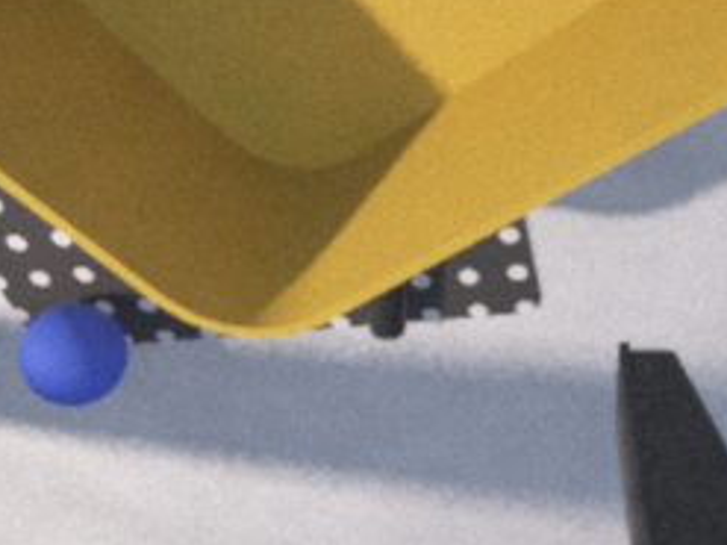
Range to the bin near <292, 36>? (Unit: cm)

33.1

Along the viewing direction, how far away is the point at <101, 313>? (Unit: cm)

42.4

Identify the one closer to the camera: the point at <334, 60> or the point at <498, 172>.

point at <498, 172>

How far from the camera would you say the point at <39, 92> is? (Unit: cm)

30.8

